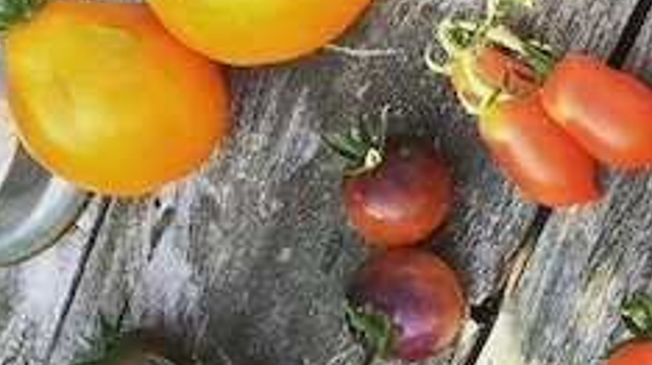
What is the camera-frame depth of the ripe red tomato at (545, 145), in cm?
40.6
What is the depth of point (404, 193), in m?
0.424
